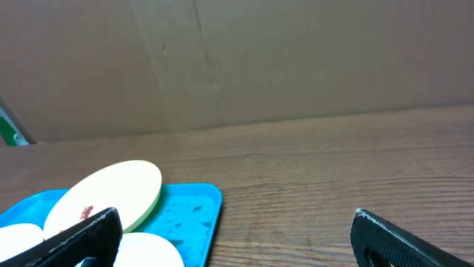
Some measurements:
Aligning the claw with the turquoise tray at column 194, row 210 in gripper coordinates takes 6.4 centimetres left and 19.3 centimetres down.
